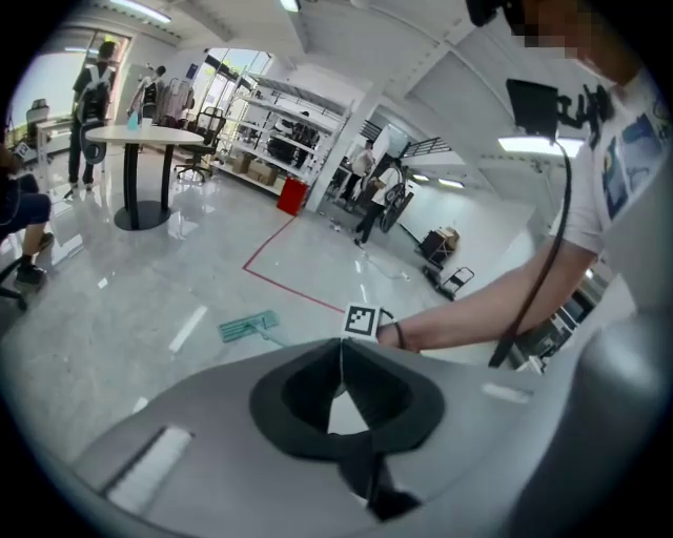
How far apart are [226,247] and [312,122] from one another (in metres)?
1.97

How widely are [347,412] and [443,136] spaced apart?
395.0cm

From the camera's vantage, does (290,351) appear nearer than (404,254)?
Yes

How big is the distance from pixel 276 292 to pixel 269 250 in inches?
19.32

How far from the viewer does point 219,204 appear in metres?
1.49

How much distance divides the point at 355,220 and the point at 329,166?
43.11 inches

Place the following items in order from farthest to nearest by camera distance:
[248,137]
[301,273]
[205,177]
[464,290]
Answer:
1. [464,290]
2. [248,137]
3. [205,177]
4. [301,273]

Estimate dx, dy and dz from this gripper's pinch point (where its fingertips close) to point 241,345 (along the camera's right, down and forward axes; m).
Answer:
(-0.506, 0.344, 0.585)

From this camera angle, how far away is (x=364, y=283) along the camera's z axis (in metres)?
1.80

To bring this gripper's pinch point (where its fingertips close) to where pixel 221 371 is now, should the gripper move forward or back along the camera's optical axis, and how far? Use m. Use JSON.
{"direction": "back", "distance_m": 0.052}

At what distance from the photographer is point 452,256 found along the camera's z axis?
3.45m

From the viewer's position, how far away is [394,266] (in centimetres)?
276.7

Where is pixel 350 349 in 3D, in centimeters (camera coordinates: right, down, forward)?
(0.8, 5.3, 9.7)

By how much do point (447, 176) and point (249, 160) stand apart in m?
5.35

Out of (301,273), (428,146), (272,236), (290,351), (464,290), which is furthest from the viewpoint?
(428,146)

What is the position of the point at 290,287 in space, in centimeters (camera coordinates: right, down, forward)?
(-36.5, 14.9, 118.5)

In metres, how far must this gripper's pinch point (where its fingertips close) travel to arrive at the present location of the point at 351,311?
0.18

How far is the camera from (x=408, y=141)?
16.281 feet

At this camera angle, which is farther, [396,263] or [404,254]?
[404,254]

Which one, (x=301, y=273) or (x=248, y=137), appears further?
(x=248, y=137)

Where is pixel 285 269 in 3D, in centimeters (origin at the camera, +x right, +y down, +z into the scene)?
(-44.5, 1.2, 130.1)

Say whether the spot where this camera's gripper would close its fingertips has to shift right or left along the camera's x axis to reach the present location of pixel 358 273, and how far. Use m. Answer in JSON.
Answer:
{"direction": "right", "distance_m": 0.229}

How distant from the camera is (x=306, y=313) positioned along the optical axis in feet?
3.54

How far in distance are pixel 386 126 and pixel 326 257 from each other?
5.45 metres

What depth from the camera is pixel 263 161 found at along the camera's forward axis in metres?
2.05

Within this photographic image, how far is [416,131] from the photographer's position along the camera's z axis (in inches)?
167.57

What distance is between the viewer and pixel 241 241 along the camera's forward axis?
1.27m
